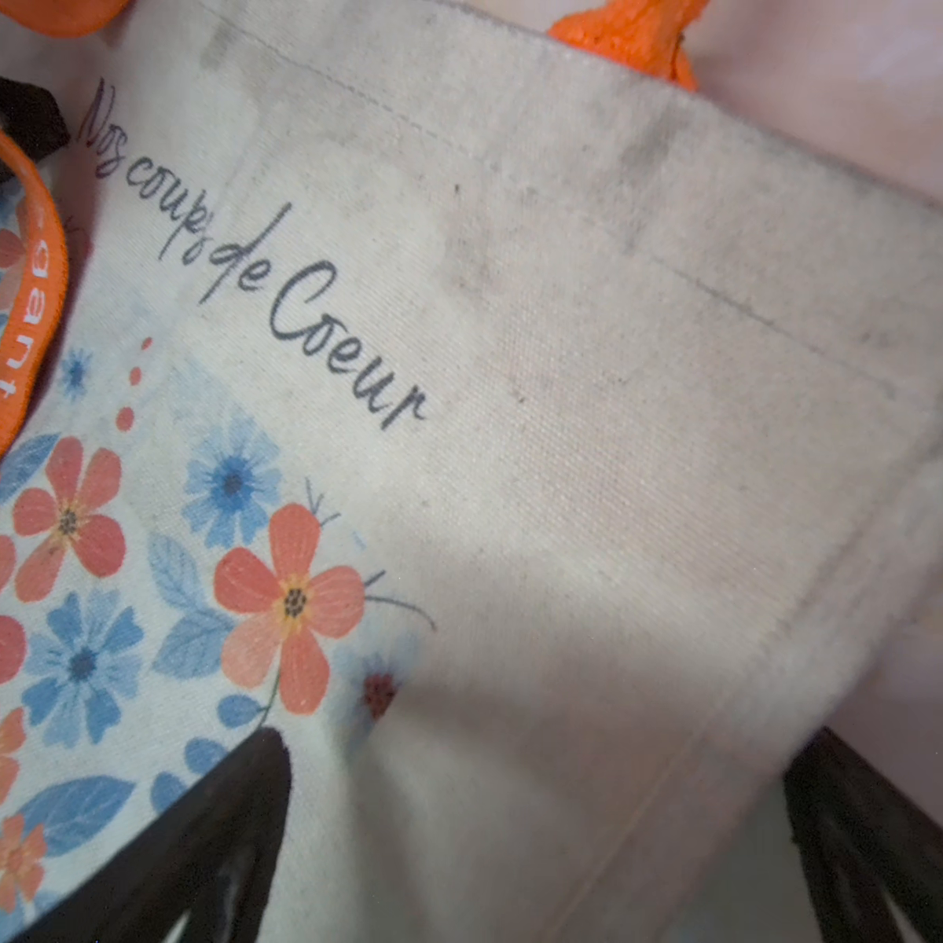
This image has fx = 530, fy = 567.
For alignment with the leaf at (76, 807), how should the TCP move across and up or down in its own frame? Move the gripper 11.2 centimetres left and 4.0 centimetres down.
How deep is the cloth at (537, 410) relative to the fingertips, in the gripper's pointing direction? Close to 2.8 centimetres.
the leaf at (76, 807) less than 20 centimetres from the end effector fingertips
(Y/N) Y
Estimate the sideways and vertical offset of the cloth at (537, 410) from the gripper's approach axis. Go 0.1 centimetres left and 5.1 centimetres up.
